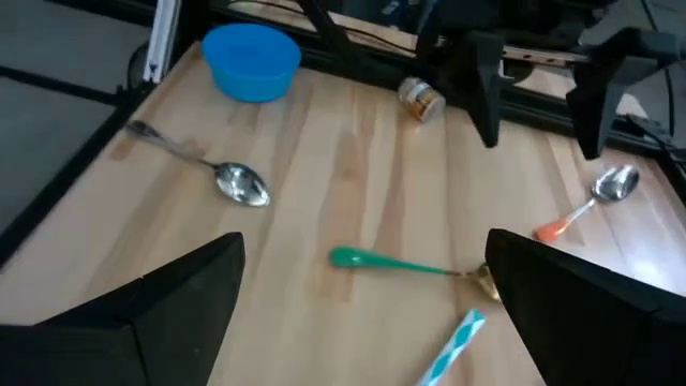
**vector from the fingertips to the small jar, camera axes (x right, y up, z backward), in meters?**
(0.096, 0.138, -0.350)

